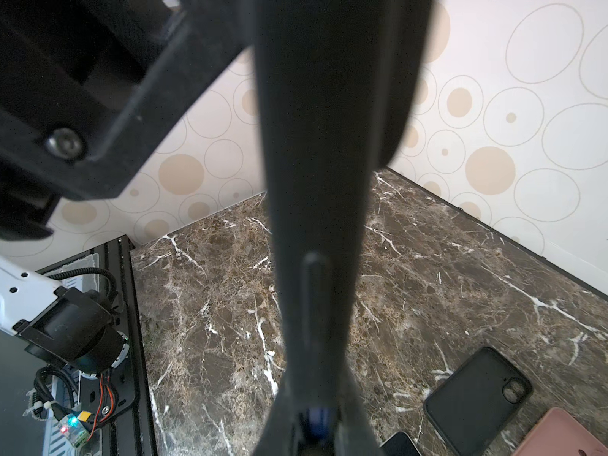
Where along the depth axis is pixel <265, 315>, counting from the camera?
47.1 centimeters
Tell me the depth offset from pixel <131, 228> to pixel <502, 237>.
-13.4 centimeters
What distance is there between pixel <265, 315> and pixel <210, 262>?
19.0 centimeters
